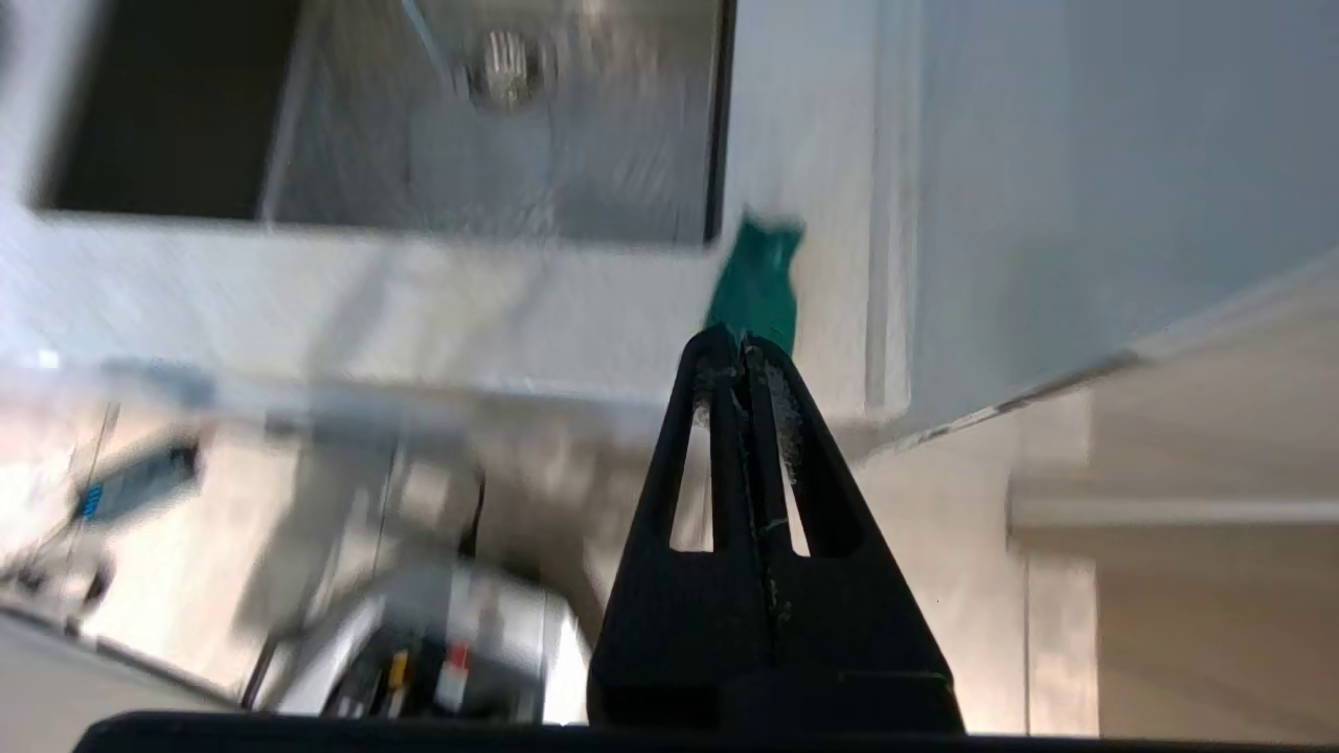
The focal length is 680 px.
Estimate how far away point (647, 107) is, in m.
0.715
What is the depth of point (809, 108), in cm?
53.7
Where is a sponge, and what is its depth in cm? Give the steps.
Location: (756, 282)
Opposite edges: (720, 275), (793, 288)
Apparent span = sqrt((793 - 720)**2 + (288 - 275)**2) = 74 px
Physical span ~ 5.3 cm
Distance from the camera = focal length * physical span / apparent span = 680 * 5.3 / 74 = 48.7 cm
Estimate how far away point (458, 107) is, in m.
0.719
